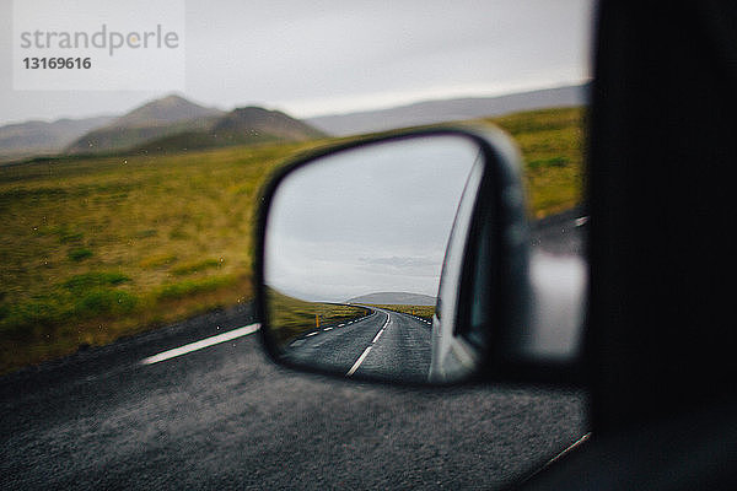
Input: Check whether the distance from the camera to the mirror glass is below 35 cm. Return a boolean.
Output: false
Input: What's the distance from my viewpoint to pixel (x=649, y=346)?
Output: approx. 44.4 cm
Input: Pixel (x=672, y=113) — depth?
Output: approx. 43.1 cm
